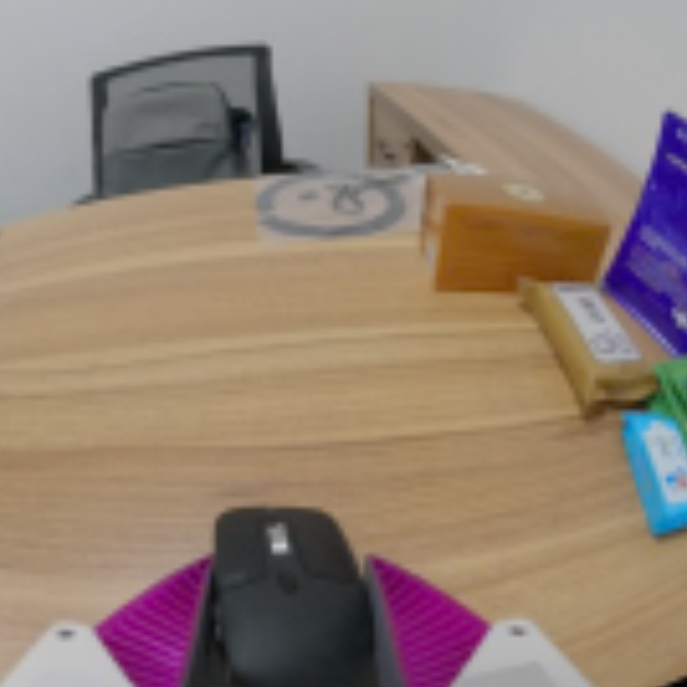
1. I'd like the distance from the camera to point (140, 530). Answer in inches.
7.7 inches
2. What's the range from the camera to point (371, 310) (inches)?
13.1 inches
3. Which is the closer of the two, point (474, 607) or point (407, 243)?
point (474, 607)
